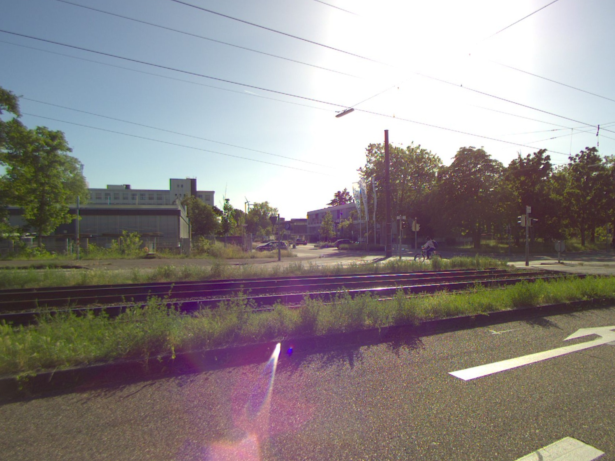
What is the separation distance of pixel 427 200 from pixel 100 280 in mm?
44514

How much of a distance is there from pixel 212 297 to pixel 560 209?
5522 cm

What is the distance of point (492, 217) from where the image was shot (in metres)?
43.6

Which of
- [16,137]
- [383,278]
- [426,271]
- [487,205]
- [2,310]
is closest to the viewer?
[2,310]

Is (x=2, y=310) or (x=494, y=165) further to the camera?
(x=494, y=165)

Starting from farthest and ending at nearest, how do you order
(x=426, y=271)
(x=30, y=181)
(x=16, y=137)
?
(x=30, y=181) > (x=16, y=137) > (x=426, y=271)

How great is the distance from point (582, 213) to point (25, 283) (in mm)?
61393

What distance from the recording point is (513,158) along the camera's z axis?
4587 centimetres

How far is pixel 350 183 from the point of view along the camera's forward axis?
5957 cm

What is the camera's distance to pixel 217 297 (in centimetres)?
846

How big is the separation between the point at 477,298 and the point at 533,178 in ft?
151

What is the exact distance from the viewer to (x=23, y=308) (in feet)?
24.1

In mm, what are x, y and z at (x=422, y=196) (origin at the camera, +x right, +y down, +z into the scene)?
(17644, -4980, 57778)

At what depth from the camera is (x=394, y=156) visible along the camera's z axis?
2420 inches

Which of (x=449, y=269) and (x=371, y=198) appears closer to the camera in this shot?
(x=449, y=269)

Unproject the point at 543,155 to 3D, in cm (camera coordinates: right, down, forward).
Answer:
(2857, -874, 4471)

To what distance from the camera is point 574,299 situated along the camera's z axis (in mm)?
7990

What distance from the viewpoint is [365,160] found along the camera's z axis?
65587mm

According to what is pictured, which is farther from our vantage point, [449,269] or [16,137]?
[16,137]

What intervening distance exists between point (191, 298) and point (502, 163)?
4825 cm

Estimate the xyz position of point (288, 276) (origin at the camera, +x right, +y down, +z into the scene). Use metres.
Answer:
(-0.65, 1.51, 13.32)

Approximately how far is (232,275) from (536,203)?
137 ft

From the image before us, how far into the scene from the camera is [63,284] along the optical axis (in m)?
10.4
